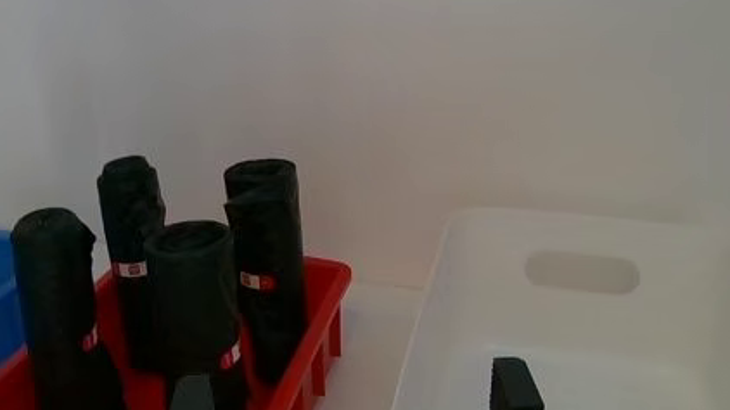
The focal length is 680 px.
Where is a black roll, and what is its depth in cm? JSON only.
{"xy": [80, 398], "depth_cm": 39.7}
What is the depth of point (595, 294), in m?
0.492
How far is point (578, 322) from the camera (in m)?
0.501
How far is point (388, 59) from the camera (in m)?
0.540
